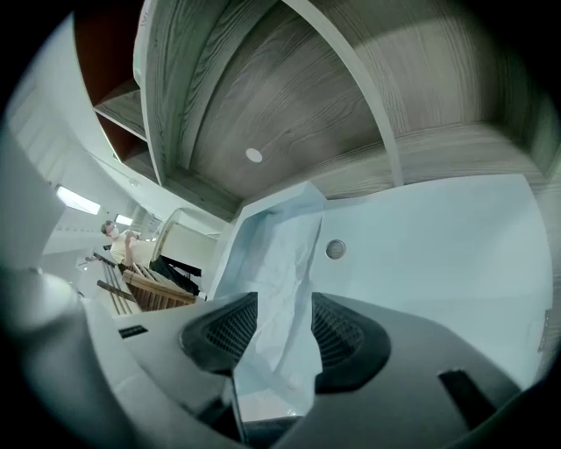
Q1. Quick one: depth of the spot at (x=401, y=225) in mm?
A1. Roughly 128mm.

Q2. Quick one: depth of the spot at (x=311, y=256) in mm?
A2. Roughly 201mm.

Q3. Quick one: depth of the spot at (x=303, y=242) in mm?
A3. Roughly 221mm.

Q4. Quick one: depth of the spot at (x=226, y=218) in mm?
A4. Roughly 588mm.

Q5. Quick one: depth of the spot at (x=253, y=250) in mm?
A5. Roughly 316mm.

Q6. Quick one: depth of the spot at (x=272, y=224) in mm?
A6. Roughly 310mm.

